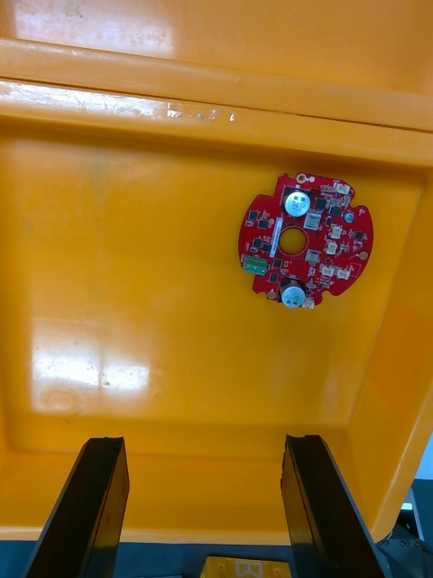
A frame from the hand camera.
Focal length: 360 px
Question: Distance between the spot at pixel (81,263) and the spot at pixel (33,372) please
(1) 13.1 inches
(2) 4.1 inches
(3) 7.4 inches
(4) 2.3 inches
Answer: 2

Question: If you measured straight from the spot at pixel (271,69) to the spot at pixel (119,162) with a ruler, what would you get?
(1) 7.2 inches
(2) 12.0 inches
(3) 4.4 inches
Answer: 3

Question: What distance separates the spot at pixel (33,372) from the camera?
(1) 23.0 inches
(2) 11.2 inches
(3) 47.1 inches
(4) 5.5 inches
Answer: 2

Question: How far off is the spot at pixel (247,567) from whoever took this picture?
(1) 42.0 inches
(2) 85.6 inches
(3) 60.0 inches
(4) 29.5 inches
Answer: 3

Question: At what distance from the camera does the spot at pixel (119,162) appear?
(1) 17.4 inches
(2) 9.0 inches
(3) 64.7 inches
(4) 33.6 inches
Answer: 2

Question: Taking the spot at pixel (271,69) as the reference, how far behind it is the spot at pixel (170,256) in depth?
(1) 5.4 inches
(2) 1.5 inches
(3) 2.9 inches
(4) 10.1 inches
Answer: 2

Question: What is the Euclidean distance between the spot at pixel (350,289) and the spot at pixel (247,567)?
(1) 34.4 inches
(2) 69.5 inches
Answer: 2

